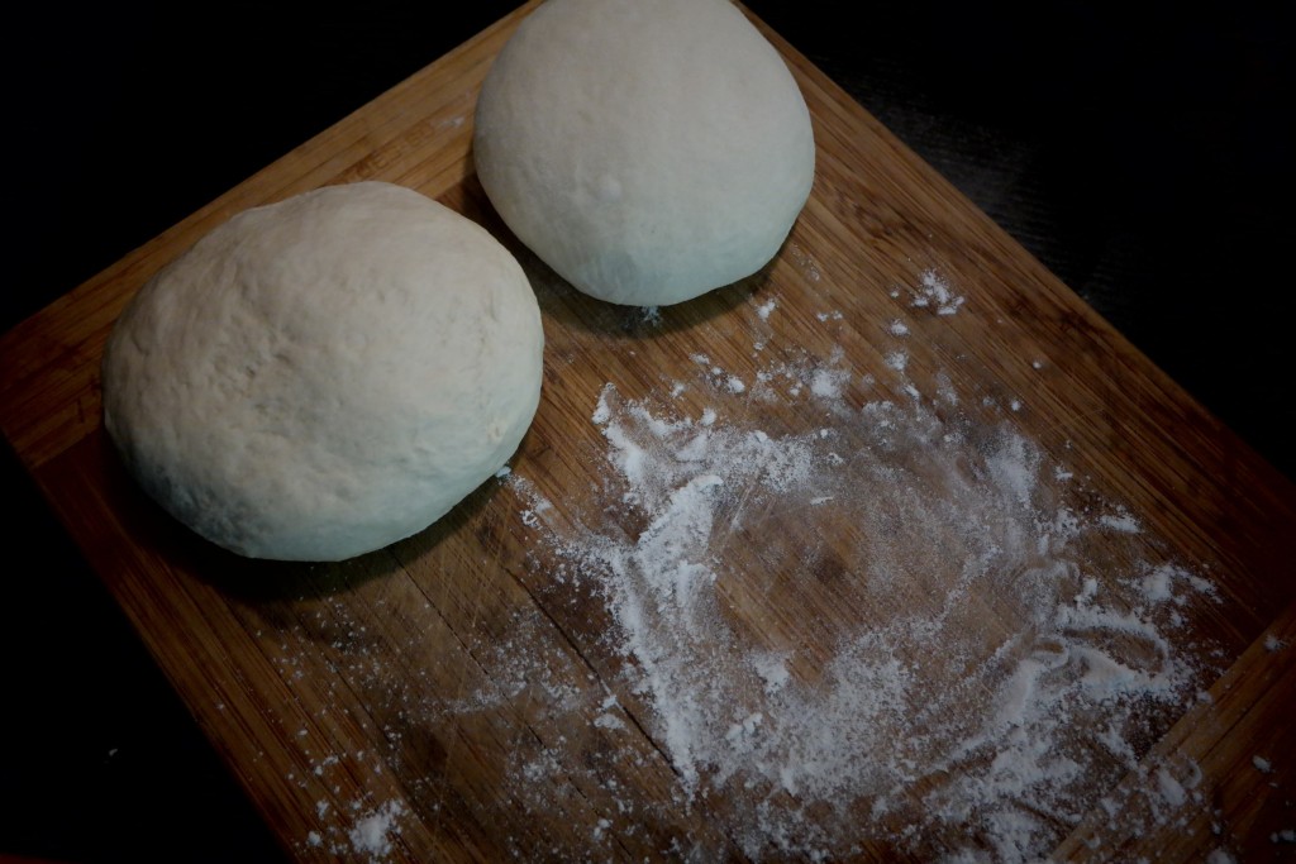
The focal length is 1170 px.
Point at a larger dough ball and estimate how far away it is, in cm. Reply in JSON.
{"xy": [324, 373], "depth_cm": 36.2}
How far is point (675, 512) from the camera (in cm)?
42.0
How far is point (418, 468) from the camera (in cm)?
37.3
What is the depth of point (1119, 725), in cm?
40.5
